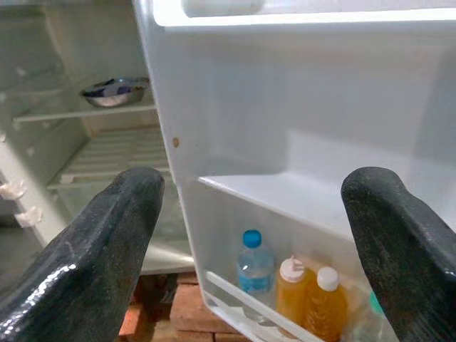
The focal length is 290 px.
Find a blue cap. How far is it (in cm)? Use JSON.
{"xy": [252, 236], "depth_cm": 46.3}
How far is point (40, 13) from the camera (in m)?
0.73
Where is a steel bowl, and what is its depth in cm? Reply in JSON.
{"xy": [133, 85], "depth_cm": 62.7}
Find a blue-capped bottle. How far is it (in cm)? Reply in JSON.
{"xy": [255, 260], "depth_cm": 47.7}
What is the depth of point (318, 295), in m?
0.43
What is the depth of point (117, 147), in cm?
79.9
